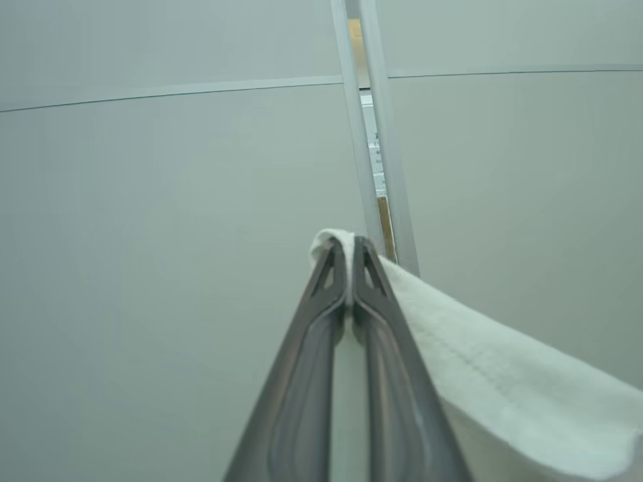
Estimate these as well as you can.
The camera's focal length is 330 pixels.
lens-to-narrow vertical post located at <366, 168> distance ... 24.0 inches
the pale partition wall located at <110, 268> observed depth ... 22.5 inches
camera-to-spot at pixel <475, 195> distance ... 24.4 inches
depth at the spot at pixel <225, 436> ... 22.5 inches
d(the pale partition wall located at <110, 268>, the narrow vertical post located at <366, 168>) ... 19.1 inches
